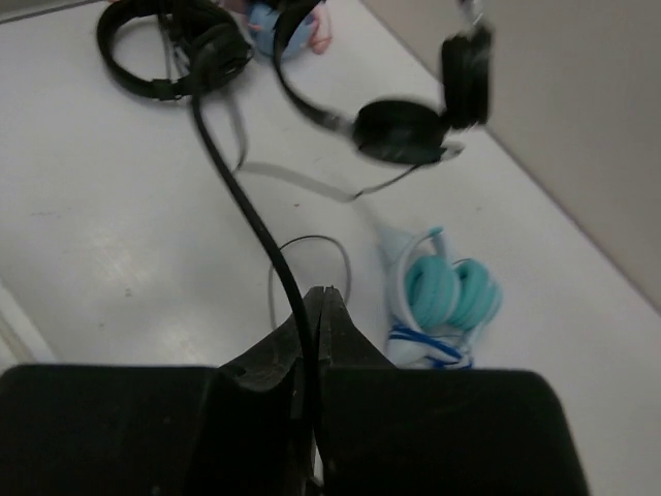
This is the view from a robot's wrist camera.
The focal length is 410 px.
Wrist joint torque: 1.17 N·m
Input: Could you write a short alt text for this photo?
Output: A robot gripper with a dark cable in front of it points at several pairs of headphones on a white surface.
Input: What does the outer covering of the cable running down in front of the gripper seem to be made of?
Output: Rubber or plastic
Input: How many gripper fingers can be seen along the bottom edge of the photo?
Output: Two
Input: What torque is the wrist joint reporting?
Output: 1.17 N·m
Input: Which lies at the greater depth: pixel [223, 292] or pixel [563, 143]?
Output: pixel [563, 143]
